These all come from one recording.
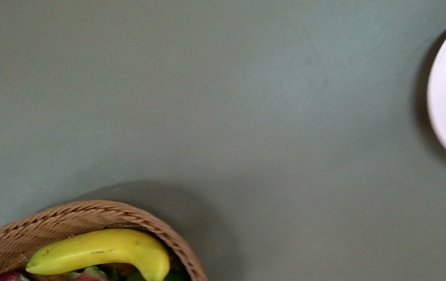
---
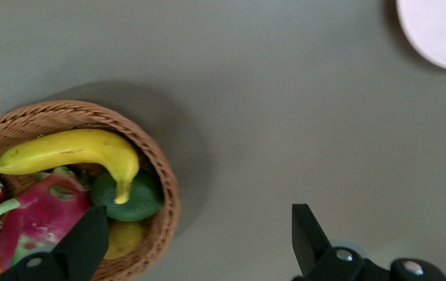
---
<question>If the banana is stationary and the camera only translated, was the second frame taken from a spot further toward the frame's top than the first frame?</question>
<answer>no</answer>
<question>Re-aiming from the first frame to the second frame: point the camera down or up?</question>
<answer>down</answer>
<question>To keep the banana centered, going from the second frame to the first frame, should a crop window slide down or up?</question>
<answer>down</answer>
